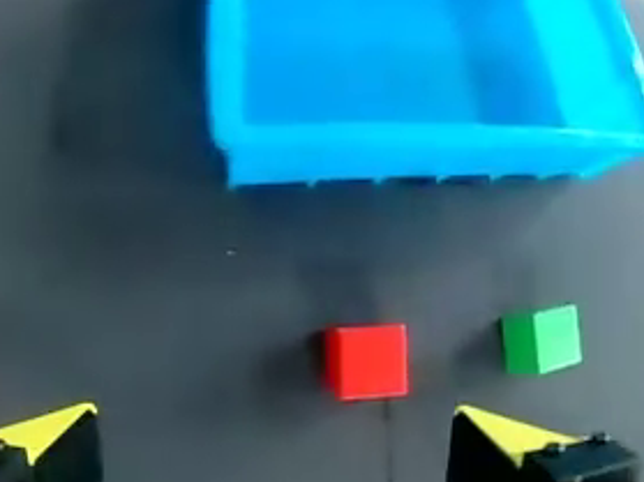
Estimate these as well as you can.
range to point (612, 31): 225 mm.
camera depth of point (107, 450): 194 mm.
distance camera to point (282, 102): 239 mm.
depth of point (375, 245): 237 mm.
